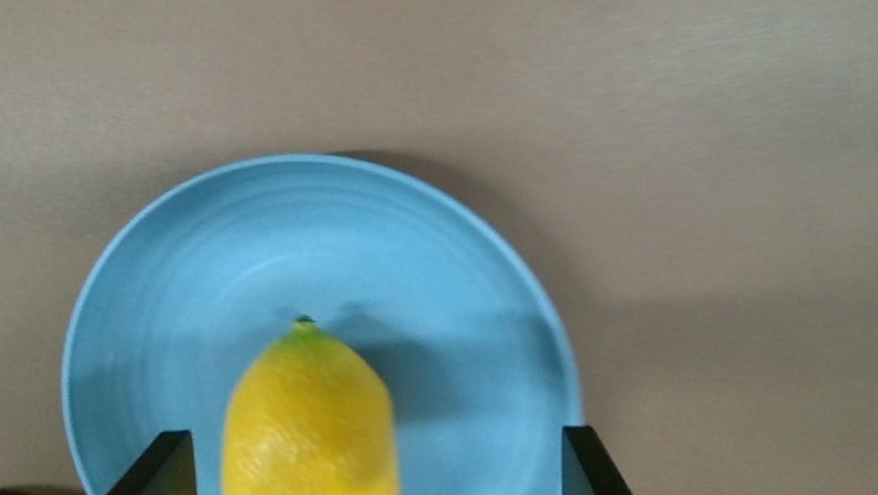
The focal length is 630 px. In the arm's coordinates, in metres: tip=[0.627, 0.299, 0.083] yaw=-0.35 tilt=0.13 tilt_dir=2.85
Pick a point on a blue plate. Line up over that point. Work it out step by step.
Blue plate: pixel (434, 287)
Spot straight below the gripper: (418, 336)
Gap right in the picture ≈ 0.006 m
Gap up in the picture ≈ 0.020 m
Picture right, in the arm's axes = (cos(yaw), sin(yaw)) = (cos(-0.35), sin(-0.35)) = (0.939, -0.343)
Picture up, in the arm's axes = (-sin(yaw), cos(yaw)) = (0.343, 0.939)
Move = gap right × picture right + gap up × picture up = 0.006 × (0.939, -0.343) + 0.020 × (0.343, 0.939) = (0.012, 0.017) m
New position = tip + move = (0.627, 0.299) + (0.012, 0.017) = (0.639, 0.316) m
Distance to move = √(0.012² + 0.017²) = 0.021 m
Lined up already (within 0.02 m)? 0.021 ≥ 0.02, so no
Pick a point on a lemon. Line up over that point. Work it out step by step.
Lemon: pixel (313, 453)
Spot straight below the gripper: (418, 336)
Gap right in the picture ≈ -0.027 m
Gap up in the picture ≈ -0.019 m
Picture right, in the arm's axes = (cos(yaw), sin(yaw)) = (cos(-0.35), sin(-0.35)) = (0.939, -0.343)
Picture up, in the arm's axes = (-sin(yaw), cos(yaw)) = (0.343, 0.939)
Move = gap right × picture right + gap up × picture up = -0.027 × (0.939, -0.343) + (-0.019) × (0.343, 0.939) = (-0.032, -0.009) m
New position = tip + move = (0.627, 0.299) + (-0.032, -0.009) = (0.595, 0.290) m
Distance to move = √((-0.032)² + (-0.009)²) = 0.033 m
Lined up already (within 0.02 m)? 0.033 ≥ 0.02, so no
